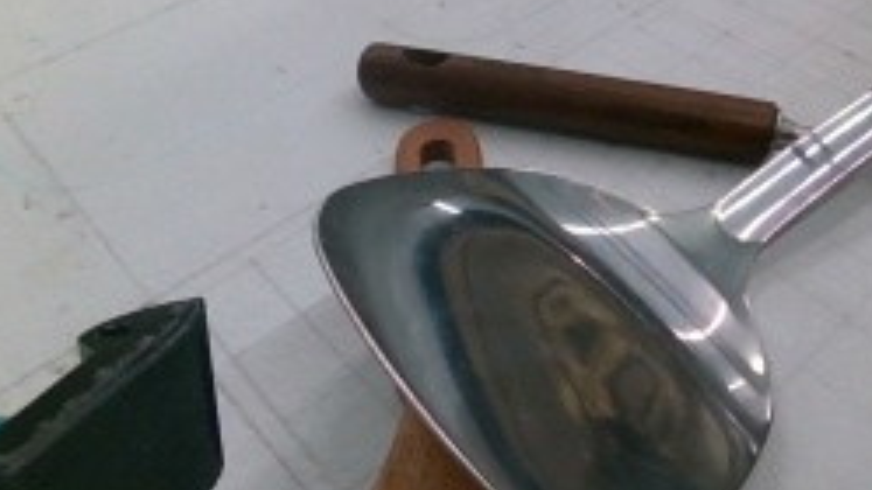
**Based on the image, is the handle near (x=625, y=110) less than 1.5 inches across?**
yes

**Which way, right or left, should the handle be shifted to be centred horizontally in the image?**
left

